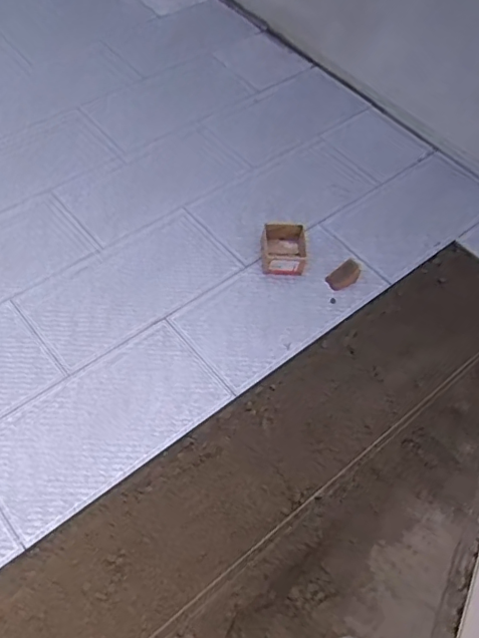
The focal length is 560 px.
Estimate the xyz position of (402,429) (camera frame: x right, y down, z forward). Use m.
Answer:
(0.415, 0.286, 1.452)

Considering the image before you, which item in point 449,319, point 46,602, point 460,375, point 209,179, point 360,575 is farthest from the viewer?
point 209,179

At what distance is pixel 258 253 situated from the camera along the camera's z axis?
1.72 m

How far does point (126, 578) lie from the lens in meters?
1.15

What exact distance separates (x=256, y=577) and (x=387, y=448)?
465mm

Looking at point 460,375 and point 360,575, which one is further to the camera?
point 460,375

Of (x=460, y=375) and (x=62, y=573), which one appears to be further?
(x=460, y=375)

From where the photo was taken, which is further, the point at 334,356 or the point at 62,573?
the point at 334,356

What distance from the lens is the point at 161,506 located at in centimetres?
124.1

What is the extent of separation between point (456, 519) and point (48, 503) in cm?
100.5

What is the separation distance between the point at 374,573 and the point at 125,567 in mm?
589

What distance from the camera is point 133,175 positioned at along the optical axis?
1.90 meters

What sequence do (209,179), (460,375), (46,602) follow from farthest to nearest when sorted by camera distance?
(209,179) → (460,375) → (46,602)

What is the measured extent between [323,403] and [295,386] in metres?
0.08

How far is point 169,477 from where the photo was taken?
4.191 ft

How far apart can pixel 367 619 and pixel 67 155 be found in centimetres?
168.7

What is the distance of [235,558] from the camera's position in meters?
1.19

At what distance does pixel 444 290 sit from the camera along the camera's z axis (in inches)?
68.20

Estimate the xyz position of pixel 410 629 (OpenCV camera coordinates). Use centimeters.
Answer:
(38.9, 71.0, 126.6)

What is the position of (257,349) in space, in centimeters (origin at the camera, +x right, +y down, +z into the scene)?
(4.7, 8.4, 151.3)

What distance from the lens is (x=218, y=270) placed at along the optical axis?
5.434 feet

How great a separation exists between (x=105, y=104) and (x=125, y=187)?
1.306ft

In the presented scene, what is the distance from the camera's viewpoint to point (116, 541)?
1.19m
